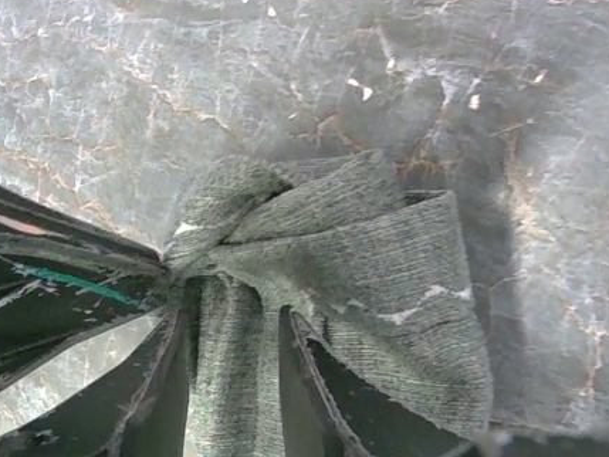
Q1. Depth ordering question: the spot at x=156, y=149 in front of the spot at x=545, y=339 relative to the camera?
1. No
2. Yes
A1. 1

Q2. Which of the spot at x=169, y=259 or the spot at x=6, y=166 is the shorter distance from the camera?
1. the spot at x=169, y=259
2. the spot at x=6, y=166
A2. 1

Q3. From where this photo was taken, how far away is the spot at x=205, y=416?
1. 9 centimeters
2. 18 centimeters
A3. 2

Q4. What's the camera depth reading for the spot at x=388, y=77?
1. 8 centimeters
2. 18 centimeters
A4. 2

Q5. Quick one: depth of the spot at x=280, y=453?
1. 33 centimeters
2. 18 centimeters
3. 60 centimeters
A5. 2

